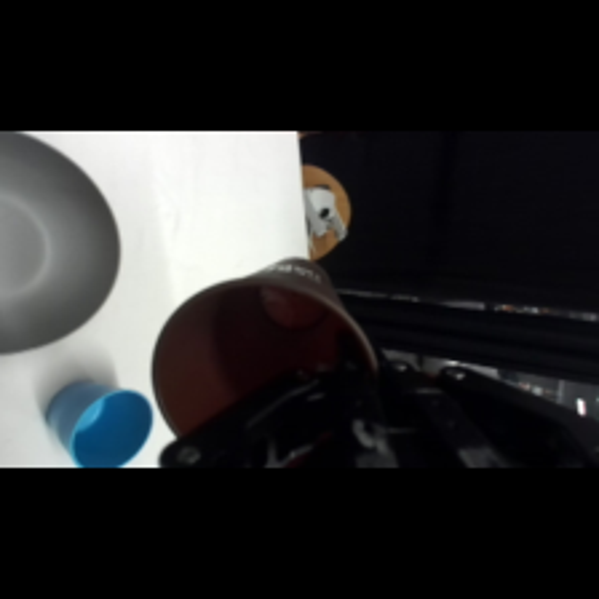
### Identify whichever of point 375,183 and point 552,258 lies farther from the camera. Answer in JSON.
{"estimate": "point 375,183"}

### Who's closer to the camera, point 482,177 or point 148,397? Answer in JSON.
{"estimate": "point 148,397"}

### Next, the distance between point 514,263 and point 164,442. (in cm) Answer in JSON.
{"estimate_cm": 130.4}

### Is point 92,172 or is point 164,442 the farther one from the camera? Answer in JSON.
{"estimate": "point 164,442"}

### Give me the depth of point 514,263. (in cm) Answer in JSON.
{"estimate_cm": 121.6}

